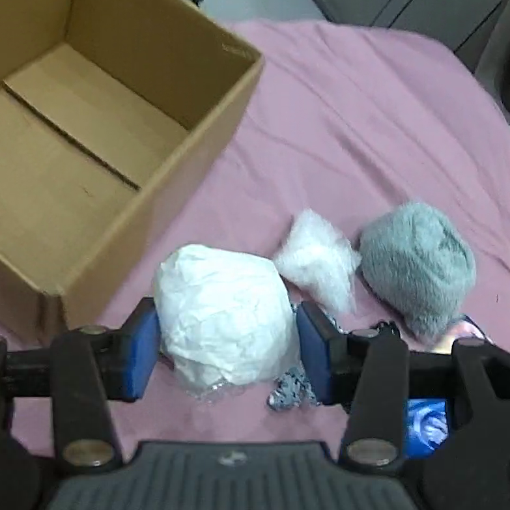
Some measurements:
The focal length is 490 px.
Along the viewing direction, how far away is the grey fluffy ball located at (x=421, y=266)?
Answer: 30.3cm
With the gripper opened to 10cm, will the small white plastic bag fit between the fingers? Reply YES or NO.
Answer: YES
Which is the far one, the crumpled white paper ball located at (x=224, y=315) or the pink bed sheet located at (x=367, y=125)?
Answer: the pink bed sheet
